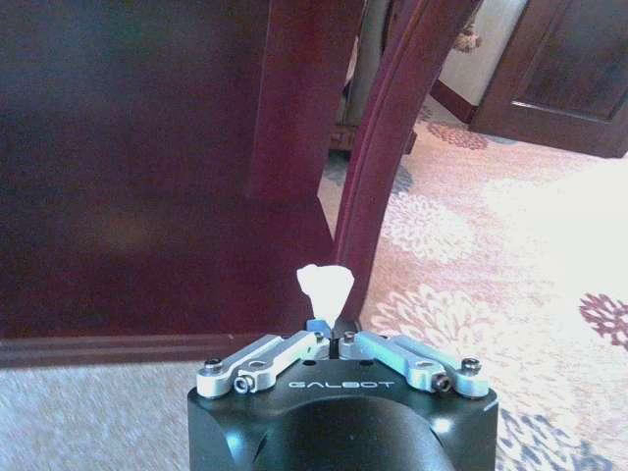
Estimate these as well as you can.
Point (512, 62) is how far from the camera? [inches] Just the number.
63.9
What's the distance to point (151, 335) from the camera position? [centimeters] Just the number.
56.7
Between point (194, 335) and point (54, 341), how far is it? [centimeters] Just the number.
19.0
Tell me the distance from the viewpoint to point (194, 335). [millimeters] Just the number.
583
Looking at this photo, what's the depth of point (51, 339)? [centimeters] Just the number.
53.2
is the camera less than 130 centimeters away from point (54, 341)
yep
